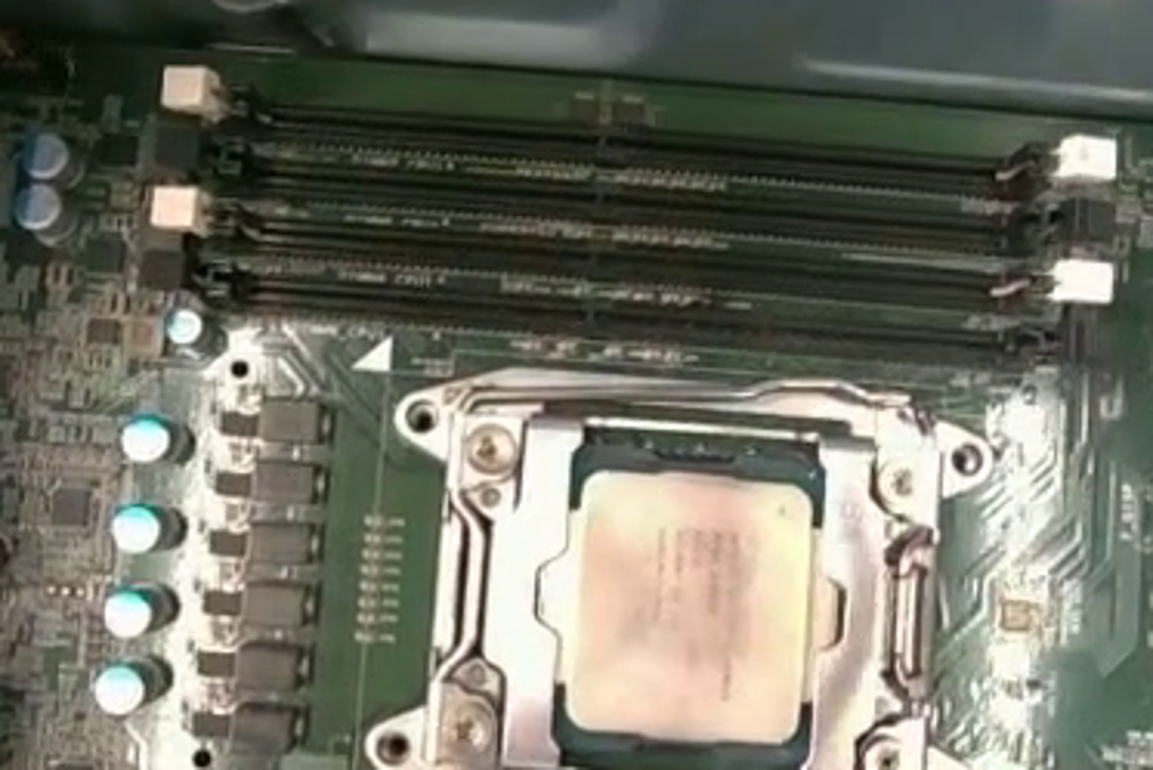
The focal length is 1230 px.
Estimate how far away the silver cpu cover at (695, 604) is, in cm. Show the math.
Real size ~ 8.3 cm
Edge pixels: (439, 590), (936, 618)
Apparent size = sqrt((936 - 439)**2 + (618 - 590)**2) = 498 px
Distance from the camera = focal length * real size / apparent size = 1230 * 8.3 / 498 = 20.5 cm
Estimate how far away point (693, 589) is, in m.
0.20
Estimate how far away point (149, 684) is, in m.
0.20
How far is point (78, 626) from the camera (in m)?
0.21
